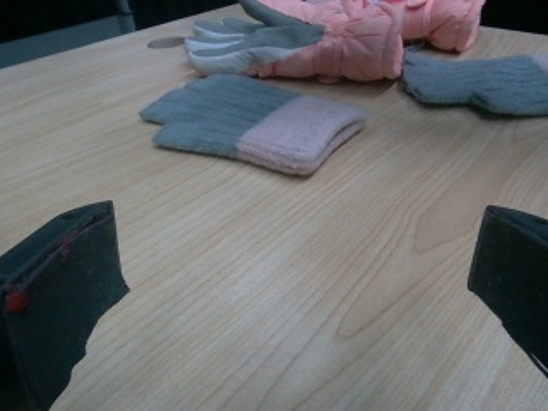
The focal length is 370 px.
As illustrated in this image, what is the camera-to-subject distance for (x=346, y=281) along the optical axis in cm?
15.9

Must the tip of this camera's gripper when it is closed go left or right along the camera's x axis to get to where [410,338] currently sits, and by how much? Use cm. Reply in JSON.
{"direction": "right", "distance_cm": 4.5}

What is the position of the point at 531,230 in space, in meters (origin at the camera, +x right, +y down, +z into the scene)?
(0.051, 0.005, 0.075)

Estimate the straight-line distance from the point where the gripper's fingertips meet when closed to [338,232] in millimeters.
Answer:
74

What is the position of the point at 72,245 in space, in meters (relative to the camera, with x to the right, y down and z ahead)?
(-0.041, 0.008, 0.074)

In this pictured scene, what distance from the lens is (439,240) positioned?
0.577ft

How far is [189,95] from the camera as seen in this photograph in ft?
0.975

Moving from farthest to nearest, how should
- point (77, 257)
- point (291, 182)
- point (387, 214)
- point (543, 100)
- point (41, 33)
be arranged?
point (41, 33), point (543, 100), point (291, 182), point (387, 214), point (77, 257)

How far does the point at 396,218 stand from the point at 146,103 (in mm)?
230

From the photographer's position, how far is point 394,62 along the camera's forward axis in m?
0.297

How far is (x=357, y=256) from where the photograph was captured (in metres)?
0.170

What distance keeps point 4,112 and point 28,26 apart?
1.100m

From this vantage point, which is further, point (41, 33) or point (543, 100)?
point (41, 33)

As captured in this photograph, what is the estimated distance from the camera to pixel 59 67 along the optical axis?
1.311 ft

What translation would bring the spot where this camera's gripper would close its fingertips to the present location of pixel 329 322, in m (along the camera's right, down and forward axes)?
(0.016, 0.038, 0.030)

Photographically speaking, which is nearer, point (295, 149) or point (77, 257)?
point (77, 257)

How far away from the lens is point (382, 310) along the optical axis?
0.148 m

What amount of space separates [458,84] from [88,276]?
295 millimetres

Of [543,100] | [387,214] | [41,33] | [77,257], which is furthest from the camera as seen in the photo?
[41,33]

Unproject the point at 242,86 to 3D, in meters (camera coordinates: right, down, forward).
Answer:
(-0.026, -0.096, 0.300)

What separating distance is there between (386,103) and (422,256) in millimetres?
160

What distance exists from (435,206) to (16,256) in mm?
184

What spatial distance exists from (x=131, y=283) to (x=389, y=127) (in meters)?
0.196

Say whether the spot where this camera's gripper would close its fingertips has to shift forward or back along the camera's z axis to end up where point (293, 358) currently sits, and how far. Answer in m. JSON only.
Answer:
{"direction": "forward", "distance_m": 0.019}

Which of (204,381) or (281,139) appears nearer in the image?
(204,381)

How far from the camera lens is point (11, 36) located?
1.112m

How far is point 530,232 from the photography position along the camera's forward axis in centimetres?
7.4
